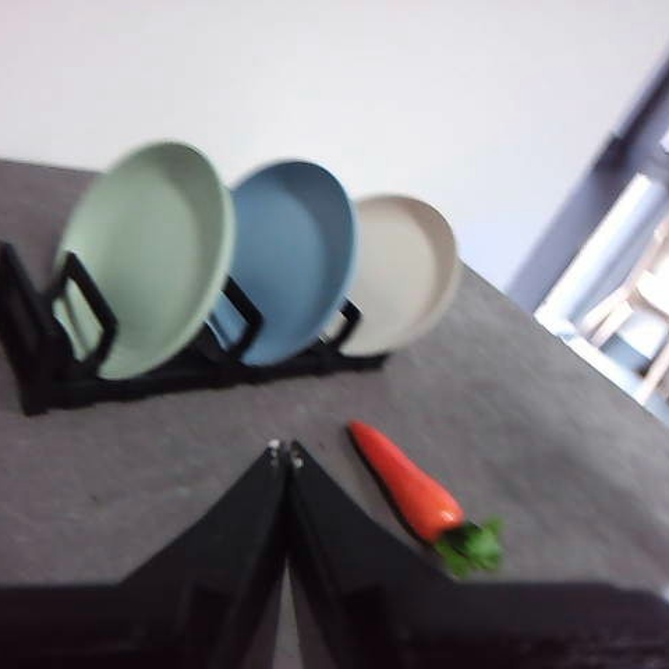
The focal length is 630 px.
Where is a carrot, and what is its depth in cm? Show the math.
Pixel: (431, 512)
Opposite edges: (403, 523), (435, 479)
Size in pixels = √((435 - 403)² + (523 - 479)²) = 54 px
Real size ≈ 4.6 cm
Depth = focal length · real size / size in pixels = 630 · 4.6 / 54 = 53.7 cm
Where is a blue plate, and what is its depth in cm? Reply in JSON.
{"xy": [297, 236], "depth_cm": 63.0}
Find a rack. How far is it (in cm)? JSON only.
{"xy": [56, 379], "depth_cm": 47.6}
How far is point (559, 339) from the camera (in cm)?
103.4
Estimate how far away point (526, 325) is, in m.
1.03
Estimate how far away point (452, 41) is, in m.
1.06
